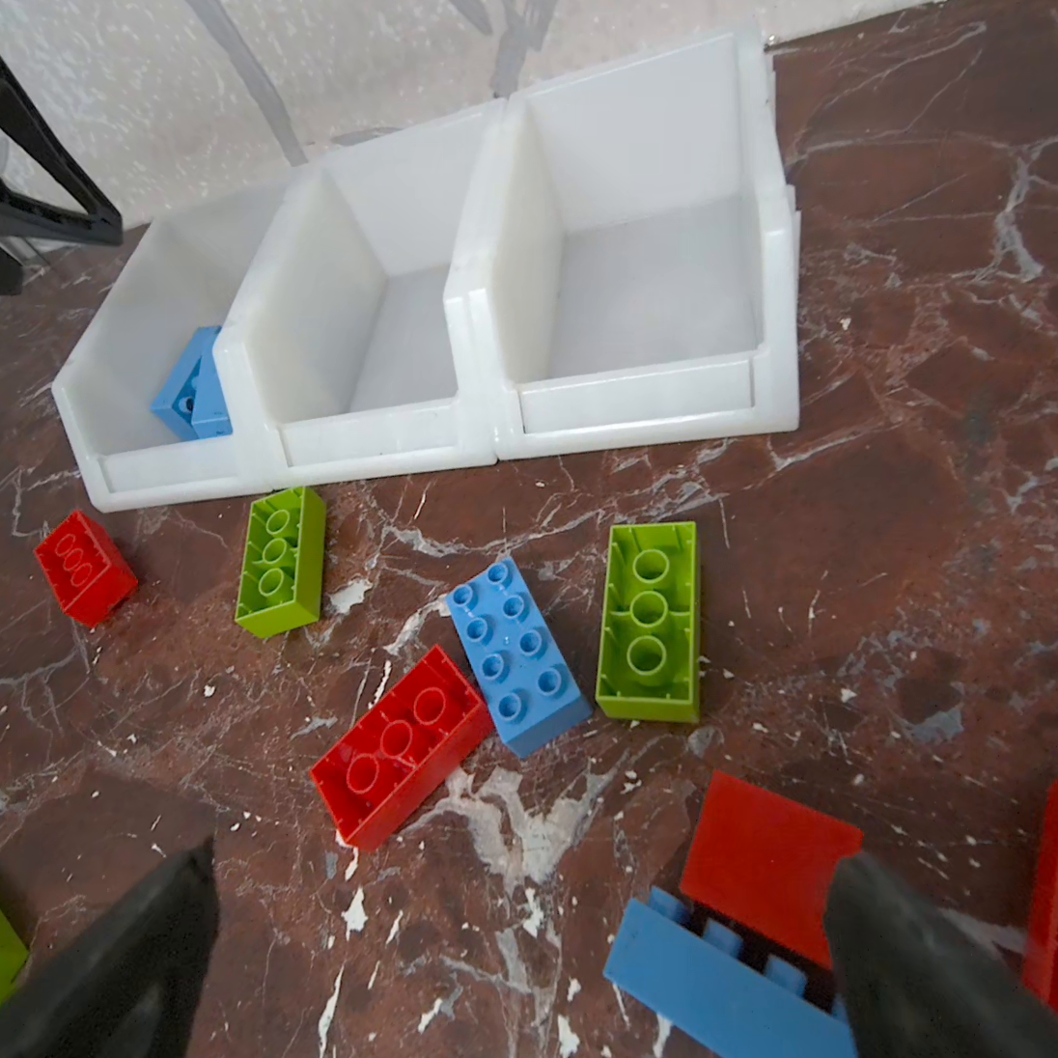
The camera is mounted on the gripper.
Does the red lego near 423,729 surpass 0.068 meters in width?
=> No.
Guess how far the red lego near 423,729 is from the lens.
=> 0.242 meters.
Give your best guess for how wide the blue lego near 539,705 is.
=> 0.031 meters.
The blue lego near 539,705 length?
=> 0.065 meters.
Could you tell me how far apart the blue lego near 539,705 and the blue brick near 172,406 really are?
=> 0.284 meters.
